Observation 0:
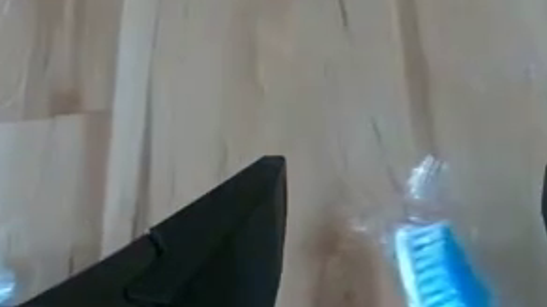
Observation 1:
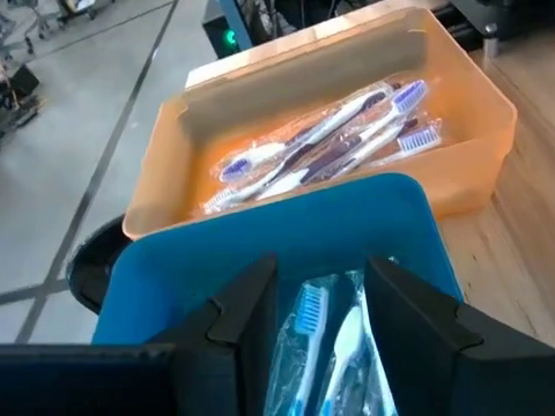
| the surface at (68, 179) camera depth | 235.2 centimetres. |
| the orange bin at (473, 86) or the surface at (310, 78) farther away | The surface at (310, 78). |
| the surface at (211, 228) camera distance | 23.0 centimetres. |
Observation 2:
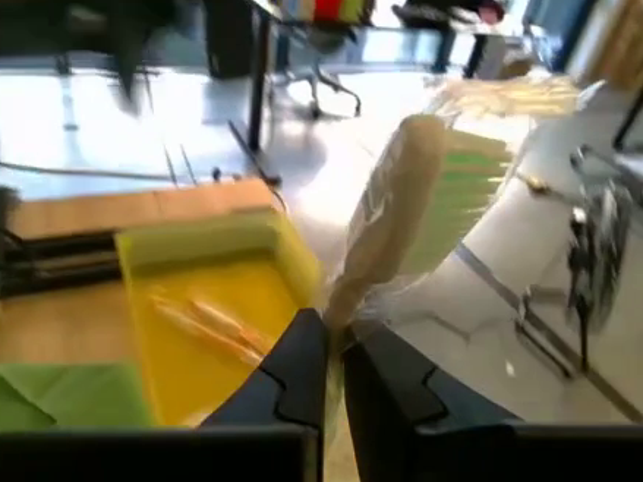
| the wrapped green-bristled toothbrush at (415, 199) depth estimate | 7.1 centimetres. |
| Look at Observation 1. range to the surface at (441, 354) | 6.3 centimetres. |
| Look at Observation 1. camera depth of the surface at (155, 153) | 32.4 centimetres. |
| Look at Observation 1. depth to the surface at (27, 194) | 241.8 centimetres. |
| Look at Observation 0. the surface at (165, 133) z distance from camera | 18.2 centimetres. |
